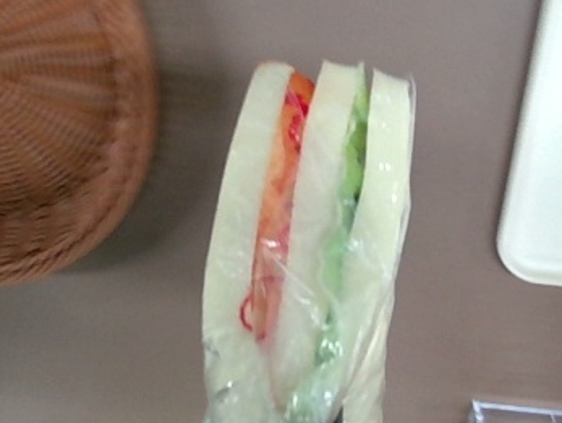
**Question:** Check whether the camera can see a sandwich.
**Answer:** yep

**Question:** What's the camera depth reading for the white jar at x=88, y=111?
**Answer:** I can't answer that: there isn't a white jar in the photo.

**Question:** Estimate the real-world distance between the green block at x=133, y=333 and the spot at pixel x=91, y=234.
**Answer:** I don't see the green block anywhere in the frame.

